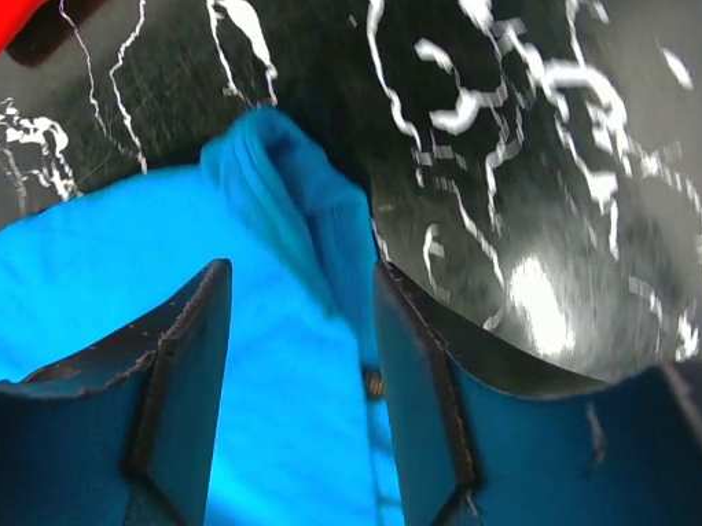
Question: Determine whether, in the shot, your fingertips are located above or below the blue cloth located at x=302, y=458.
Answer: Above

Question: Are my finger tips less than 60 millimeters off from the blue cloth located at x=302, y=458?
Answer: No

